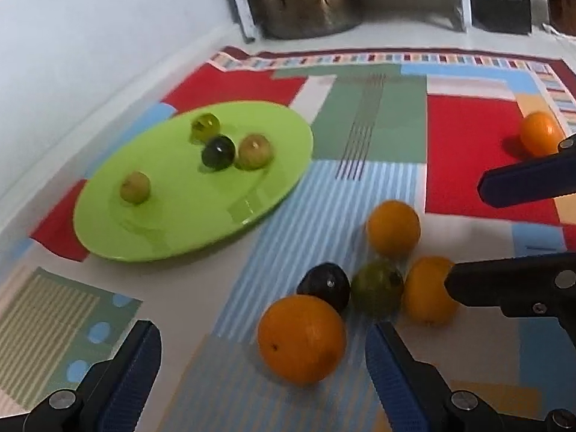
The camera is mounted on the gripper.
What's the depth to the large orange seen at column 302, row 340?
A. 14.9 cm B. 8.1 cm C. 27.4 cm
A. 14.9 cm
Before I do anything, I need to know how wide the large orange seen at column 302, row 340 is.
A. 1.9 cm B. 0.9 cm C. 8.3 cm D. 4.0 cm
D. 4.0 cm
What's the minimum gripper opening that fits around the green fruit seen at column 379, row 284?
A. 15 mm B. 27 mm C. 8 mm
B. 27 mm
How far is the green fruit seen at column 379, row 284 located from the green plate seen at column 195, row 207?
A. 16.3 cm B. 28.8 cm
A. 16.3 cm
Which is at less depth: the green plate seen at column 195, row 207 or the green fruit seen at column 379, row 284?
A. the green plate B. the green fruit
B. the green fruit
